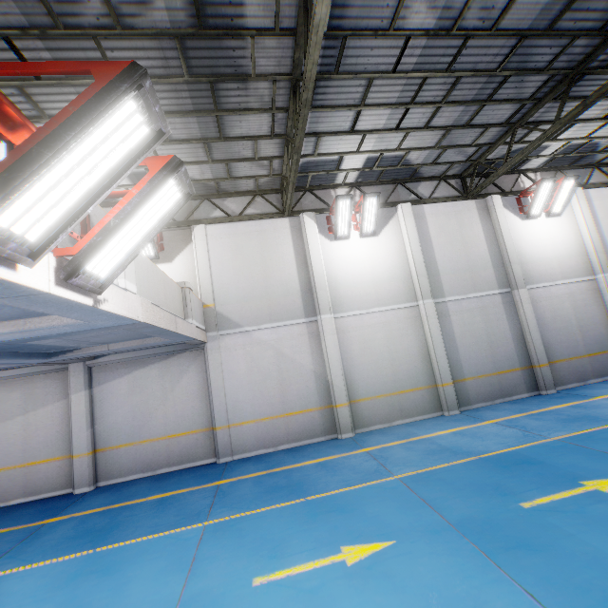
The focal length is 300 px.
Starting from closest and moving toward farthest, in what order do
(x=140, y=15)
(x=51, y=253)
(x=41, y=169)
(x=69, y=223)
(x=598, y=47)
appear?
1. (x=41, y=169)
2. (x=69, y=223)
3. (x=51, y=253)
4. (x=140, y=15)
5. (x=598, y=47)

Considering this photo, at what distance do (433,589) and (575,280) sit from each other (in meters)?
13.9

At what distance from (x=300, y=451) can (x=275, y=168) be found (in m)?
9.22

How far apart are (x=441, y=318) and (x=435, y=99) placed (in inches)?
279

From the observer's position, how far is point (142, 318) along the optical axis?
15.4 ft

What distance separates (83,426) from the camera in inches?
364

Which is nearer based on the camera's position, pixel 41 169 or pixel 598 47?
pixel 41 169

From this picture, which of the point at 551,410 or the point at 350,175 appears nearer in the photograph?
the point at 551,410

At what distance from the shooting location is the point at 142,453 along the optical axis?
9.52 m

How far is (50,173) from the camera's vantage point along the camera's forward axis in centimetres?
205

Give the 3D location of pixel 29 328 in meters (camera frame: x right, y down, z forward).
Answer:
(-3.60, 0.32, 4.00)

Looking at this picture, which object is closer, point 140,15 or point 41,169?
point 41,169

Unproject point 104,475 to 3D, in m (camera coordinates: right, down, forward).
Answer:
(-6.07, 5.23, 9.27)

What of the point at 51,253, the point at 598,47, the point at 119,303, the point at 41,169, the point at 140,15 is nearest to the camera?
the point at 41,169

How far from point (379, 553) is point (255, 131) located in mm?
9643

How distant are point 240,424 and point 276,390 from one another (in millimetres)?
1543

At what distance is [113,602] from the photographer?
4.20 meters

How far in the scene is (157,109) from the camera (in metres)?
2.40

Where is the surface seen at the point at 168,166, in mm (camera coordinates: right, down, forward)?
(-1363, -1382, 3061)

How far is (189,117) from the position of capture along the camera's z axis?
7652 mm

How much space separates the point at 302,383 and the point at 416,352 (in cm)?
431

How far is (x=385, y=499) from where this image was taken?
18.8 feet

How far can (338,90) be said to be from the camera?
7.60m
